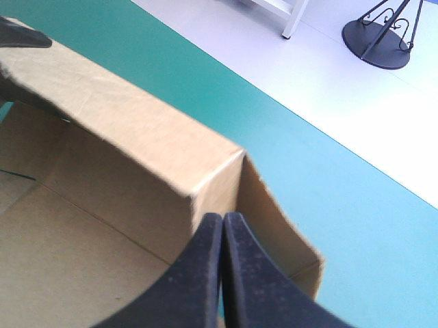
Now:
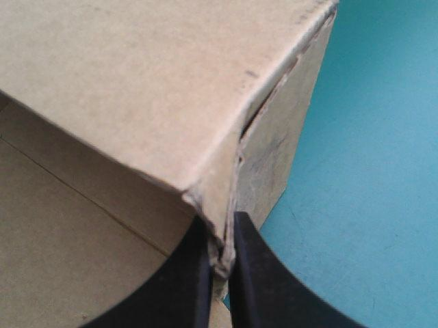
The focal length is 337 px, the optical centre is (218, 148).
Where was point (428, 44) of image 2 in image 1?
[257, 143]
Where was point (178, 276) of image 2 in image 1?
on the gripper
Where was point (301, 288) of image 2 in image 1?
on the gripper
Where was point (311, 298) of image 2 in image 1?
on the gripper
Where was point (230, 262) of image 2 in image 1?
moved
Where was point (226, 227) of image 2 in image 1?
moved
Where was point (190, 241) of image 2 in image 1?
on the gripper
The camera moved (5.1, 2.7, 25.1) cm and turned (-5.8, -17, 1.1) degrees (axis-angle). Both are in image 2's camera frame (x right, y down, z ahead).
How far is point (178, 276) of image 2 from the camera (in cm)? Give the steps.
Same point in image 1: it moves with the camera, so can't triangulate
Estimated depth ≈ 7.8 cm
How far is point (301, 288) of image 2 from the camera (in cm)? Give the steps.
Same point in image 1: it moves with the camera, so can't triangulate
Estimated depth ≈ 7.5 cm
